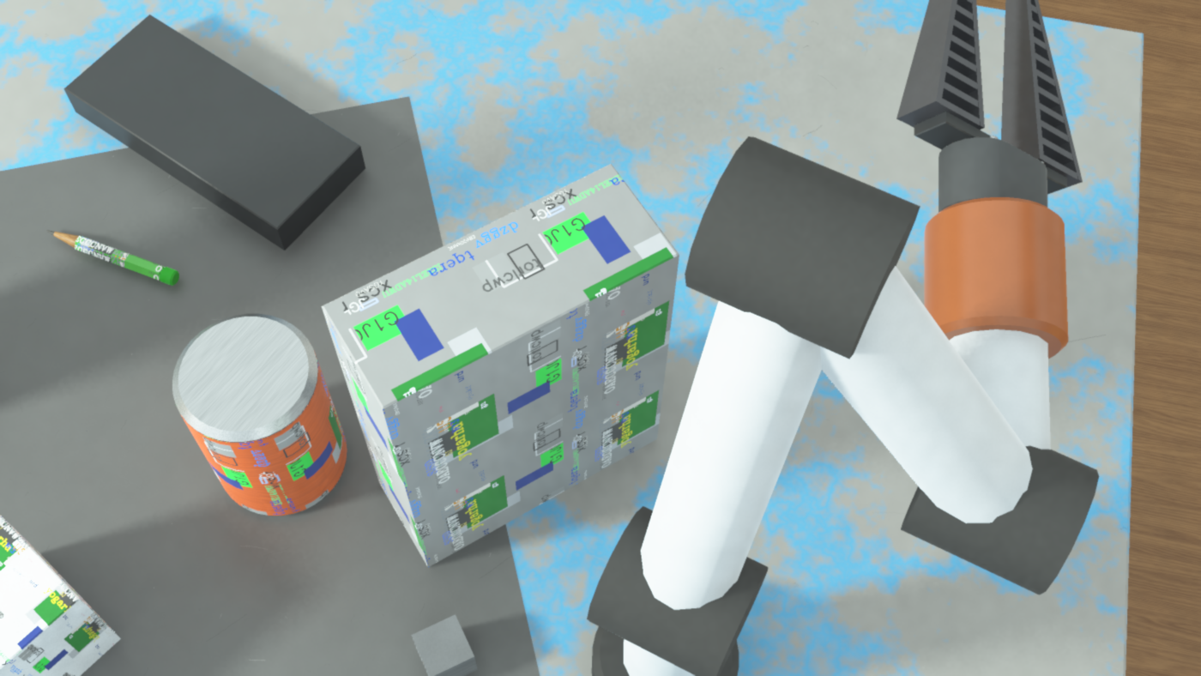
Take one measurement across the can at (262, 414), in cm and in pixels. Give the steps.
Actual span ≈ 7.1 cm
Endpoints: (199, 446), (325, 383)
Span in pixels = √((325 − 199)² + (446 − 383)²) = 141 px
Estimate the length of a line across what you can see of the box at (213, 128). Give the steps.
Actual span ≈ 8.3 cm
Endpoints: (180, 180), (248, 76)
Span in pixels = √((248 − 180)² + (180 − 76)²) = 124 px
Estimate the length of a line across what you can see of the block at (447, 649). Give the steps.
Actual span ≈ 2.5 cm
Endpoints: (423, 661), (467, 641)
Span in pixels = √((467 − 423)² + (661 − 641)²) = 48 px
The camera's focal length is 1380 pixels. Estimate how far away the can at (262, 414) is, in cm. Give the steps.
Distance = focal length × actual span / span in pixels = 1380 × 7.1 / 141 = 69.5 cm
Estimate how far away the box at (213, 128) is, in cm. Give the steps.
Distance = focal length × actual span / span in pixels = 1380 × 8.3 / 124 = 92.4 cm
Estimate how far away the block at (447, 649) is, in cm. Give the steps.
Distance = focal length × actual span / span in pixels = 1380 × 2.5 / 48 = 71.9 cm
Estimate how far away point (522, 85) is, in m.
0.934
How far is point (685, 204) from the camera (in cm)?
88.9
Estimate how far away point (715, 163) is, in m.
0.905
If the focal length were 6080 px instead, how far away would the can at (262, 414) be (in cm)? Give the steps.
Distance = focal length × actual span / span in pixels = 6080 × 7.1 / 141 = 306.2 cm
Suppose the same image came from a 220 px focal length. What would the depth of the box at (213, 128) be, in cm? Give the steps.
Distance = focal length × actual span / span in pixels = 220 × 8.3 / 124 = 14.7 cm
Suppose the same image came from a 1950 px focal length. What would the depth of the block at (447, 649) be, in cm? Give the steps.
Distance = focal length × actual span / span in pixels = 1950 × 2.5 / 48 = 101.6 cm
